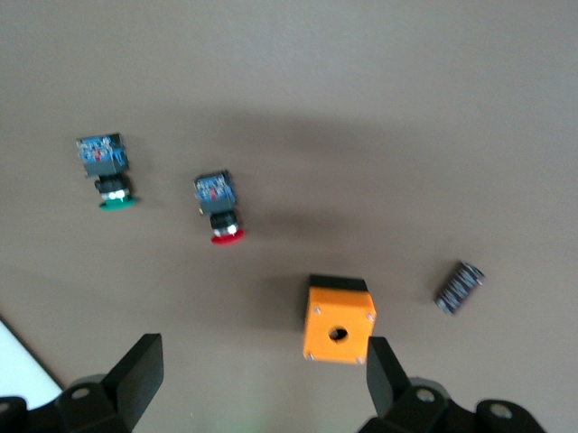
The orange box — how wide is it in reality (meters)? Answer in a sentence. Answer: Width-wise, the orange box comes in at 0.077 meters.
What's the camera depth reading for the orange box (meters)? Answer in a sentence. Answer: The picture puts the orange box at a depth of 0.389 meters.
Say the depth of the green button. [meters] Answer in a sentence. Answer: The distance from the camera to the green button is 0.357 meters.
